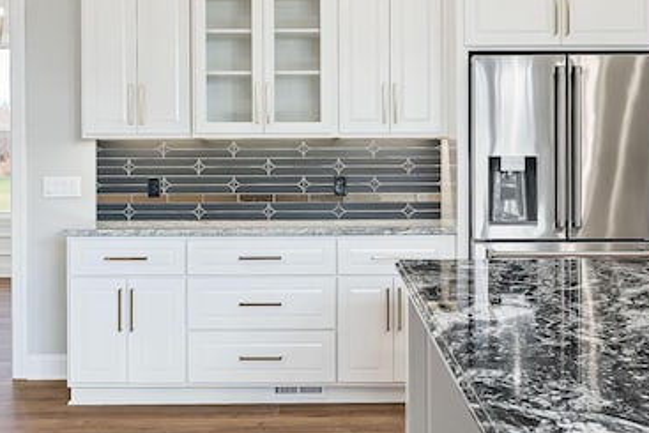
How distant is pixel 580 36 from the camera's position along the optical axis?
3606 mm

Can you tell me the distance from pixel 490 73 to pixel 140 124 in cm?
182

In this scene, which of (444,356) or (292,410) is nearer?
(444,356)

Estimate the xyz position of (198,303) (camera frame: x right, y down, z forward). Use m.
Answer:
(-0.62, 0.42, 3.73)

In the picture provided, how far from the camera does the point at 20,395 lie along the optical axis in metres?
3.94

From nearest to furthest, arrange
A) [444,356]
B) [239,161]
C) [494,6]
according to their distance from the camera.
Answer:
[444,356] → [494,6] → [239,161]

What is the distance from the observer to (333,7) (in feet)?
12.5

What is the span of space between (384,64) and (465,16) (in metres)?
0.50

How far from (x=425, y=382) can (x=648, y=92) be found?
1.97 meters

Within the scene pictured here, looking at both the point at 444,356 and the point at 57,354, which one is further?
the point at 57,354

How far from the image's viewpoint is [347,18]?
386 centimetres

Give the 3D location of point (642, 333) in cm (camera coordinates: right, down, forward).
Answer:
(67, 25, 159)

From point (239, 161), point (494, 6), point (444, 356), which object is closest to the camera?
point (444, 356)

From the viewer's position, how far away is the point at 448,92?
3832mm

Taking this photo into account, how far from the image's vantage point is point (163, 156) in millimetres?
4235

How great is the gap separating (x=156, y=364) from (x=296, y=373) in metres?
0.69

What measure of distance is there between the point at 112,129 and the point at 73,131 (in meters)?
0.34

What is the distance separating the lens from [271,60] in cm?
383

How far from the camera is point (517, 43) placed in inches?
142

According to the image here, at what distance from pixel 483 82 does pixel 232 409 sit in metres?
2.00

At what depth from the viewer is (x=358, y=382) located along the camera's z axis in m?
3.74

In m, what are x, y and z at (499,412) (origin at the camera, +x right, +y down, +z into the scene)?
(0.26, 0.29, 1.12)
